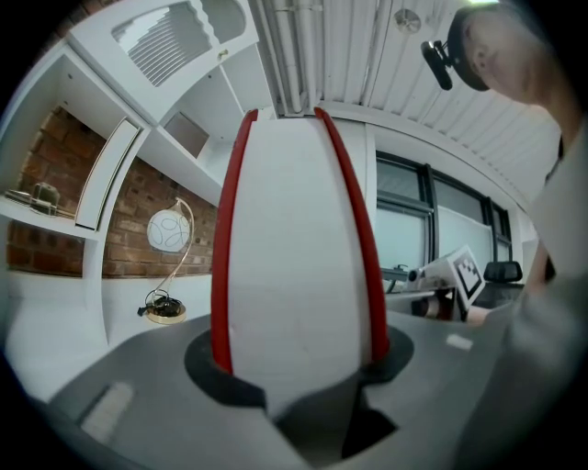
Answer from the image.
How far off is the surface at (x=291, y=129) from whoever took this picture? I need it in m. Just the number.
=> 0.093
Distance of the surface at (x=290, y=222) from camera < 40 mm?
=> No
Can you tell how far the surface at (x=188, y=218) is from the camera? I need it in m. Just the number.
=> 0.622
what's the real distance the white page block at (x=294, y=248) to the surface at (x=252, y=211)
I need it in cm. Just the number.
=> 3.1
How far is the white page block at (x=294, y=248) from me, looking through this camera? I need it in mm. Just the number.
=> 69
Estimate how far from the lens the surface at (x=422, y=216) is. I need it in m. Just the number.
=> 1.377
